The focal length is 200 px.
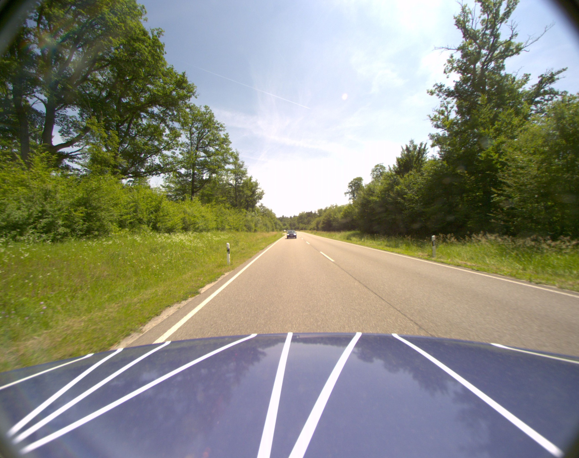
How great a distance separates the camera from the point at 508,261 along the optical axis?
8.54 m

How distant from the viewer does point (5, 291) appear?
4.91 meters

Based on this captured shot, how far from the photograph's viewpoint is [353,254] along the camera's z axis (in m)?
12.7

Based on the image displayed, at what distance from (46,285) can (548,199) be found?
798 inches

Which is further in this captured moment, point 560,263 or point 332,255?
point 332,255

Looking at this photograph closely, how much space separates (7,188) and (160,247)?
569cm

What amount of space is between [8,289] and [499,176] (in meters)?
23.3

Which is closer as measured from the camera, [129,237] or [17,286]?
[17,286]

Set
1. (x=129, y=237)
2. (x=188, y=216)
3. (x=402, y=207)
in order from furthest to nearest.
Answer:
(x=402, y=207), (x=188, y=216), (x=129, y=237)

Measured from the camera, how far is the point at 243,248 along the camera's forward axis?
713 inches

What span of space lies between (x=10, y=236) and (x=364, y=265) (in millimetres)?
12865

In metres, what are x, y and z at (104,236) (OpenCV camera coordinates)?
(-9.56, 0.26, 10.44)

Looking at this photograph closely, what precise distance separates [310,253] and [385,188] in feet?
52.5

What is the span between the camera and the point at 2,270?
5.33 metres

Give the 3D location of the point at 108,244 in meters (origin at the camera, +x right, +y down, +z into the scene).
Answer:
(-8.35, 0.62, 9.35)

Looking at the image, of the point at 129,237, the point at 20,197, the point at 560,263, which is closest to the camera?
the point at 560,263

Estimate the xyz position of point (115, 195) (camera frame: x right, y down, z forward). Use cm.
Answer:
(-1029, -211, 1197)

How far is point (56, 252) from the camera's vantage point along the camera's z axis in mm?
7036

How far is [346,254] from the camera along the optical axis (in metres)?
12.8

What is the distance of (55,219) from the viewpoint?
7.80 m

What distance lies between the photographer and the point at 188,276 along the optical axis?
26.9 ft

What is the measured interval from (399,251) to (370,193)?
19226mm
